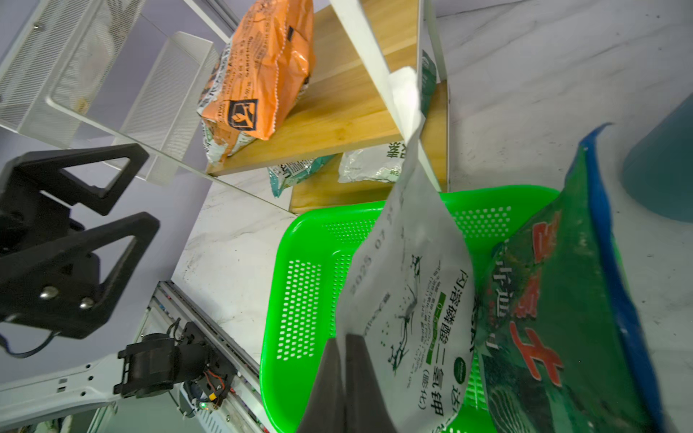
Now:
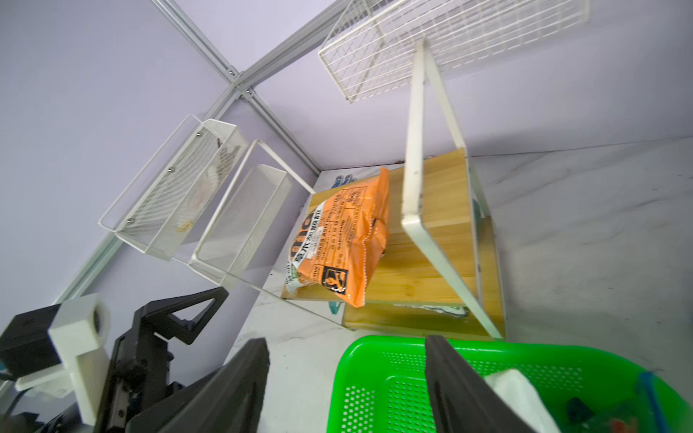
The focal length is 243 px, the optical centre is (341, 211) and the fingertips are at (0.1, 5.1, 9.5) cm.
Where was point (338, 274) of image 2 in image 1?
[247, 107]
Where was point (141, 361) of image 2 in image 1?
[13, 213]
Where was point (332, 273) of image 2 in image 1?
[240, 108]
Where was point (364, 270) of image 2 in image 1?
[276, 97]
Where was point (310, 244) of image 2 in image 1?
[218, 85]
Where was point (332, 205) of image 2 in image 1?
[241, 27]
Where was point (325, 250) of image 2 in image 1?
[231, 82]
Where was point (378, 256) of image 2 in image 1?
[299, 85]
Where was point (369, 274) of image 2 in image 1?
[283, 104]
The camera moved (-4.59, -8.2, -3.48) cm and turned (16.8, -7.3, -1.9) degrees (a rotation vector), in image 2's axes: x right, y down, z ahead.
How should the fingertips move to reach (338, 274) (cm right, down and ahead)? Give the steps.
In image 1: (247, 107)
Lens distortion: small, but non-square pixels can throw off triangulation
Depth by eye ≈ 25.9 cm
Right of the camera ≈ -0.3 cm
Down from the camera ≈ 6.3 cm
From the fingertips = (right, down, depth) − fingertips = (-0.3, 6.3, 25.9) − (0.1, 5.1, 9.5) = (-0.4, 1.2, 16.4) cm
Between the fingers? no
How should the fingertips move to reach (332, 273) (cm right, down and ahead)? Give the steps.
In image 1: (240, 108)
Lens distortion: small, but non-square pixels can throw off triangulation
Depth by eye ≈ 26.3 cm
Right of the camera ≈ -1.1 cm
Down from the camera ≈ 6.2 cm
From the fingertips = (right, down, depth) − fingertips = (-1.1, 6.2, 26.3) − (0.1, 5.1, 9.5) = (-1.2, 1.1, 16.8) cm
Between the fingers? no
